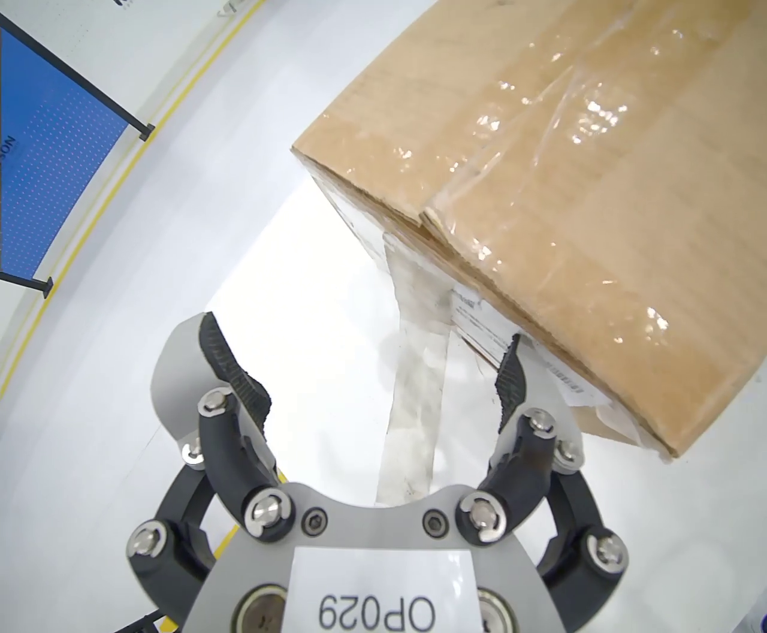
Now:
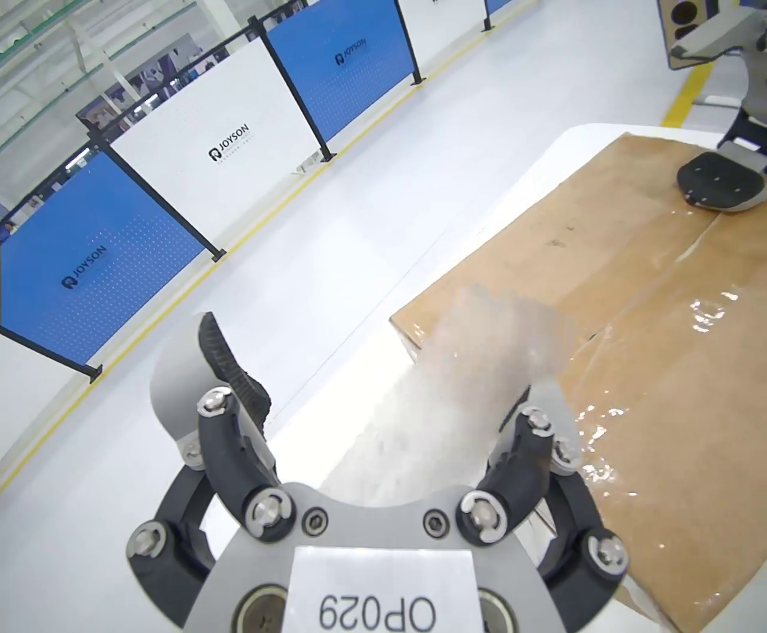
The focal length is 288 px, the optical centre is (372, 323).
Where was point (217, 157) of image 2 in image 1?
[123, 1]
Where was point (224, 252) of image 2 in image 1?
[152, 127]
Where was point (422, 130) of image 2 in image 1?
out of view
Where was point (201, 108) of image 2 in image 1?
out of view
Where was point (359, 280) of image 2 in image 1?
hidden
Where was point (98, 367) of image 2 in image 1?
[48, 280]
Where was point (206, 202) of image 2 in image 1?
[117, 62]
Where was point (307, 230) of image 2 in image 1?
[249, 87]
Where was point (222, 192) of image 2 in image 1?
[135, 47]
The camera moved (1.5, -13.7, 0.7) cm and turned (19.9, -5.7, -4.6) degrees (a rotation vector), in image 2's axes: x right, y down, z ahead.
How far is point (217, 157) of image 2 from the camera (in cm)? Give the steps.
In image 1: (123, 1)
Lens distortion: too large to triangulate
Estimated depth ≈ 224.6 cm
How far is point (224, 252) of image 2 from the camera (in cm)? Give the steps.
In image 1: (152, 127)
Lens distortion: too large to triangulate
Estimated depth ≈ 257.2 cm
